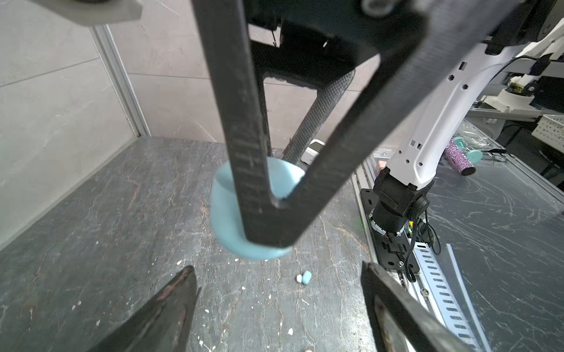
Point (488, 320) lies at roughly 31.7 cm from the camera.
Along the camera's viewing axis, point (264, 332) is 29.4 cm out.
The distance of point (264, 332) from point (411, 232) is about 35.8 cm.
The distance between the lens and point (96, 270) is 34.9 cm.
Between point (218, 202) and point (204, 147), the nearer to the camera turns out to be point (218, 202).
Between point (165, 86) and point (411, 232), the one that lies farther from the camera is point (165, 86).
